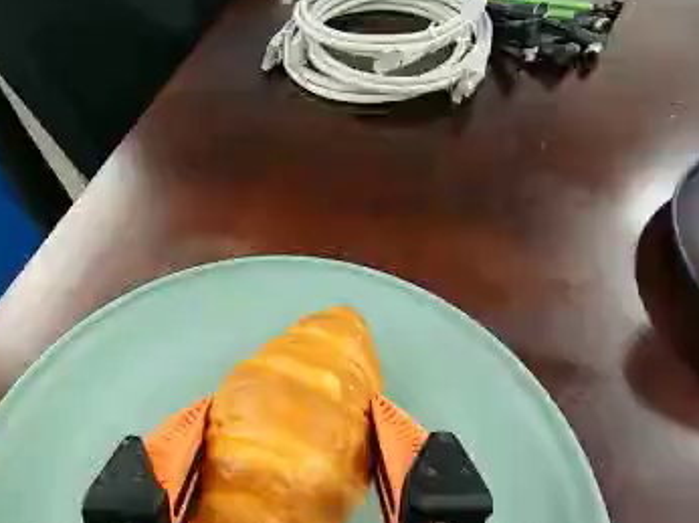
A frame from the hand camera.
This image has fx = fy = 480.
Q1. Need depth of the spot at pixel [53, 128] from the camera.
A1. 41.3 cm

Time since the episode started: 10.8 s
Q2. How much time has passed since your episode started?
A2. 10.8 s have passed since the episode started.

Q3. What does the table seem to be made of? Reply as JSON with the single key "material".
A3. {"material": "wood"}

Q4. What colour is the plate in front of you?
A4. The plate is a pale green.

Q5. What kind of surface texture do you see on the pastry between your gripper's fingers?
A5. It has raised, rounded ridges running across it, like rolled layers.

